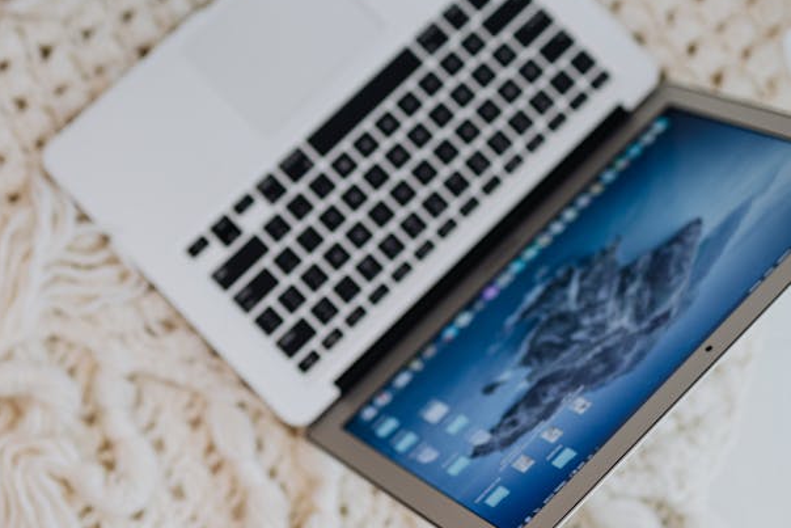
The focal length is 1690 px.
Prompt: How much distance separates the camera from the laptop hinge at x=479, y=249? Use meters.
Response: 1.103m

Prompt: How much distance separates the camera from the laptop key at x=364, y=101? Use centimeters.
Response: 111.0cm

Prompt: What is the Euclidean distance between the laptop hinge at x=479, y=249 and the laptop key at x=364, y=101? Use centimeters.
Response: 12.2cm

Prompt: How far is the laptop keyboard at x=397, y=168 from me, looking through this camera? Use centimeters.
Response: 110.3cm

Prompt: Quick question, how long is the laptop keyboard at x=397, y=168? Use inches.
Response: 10.8in

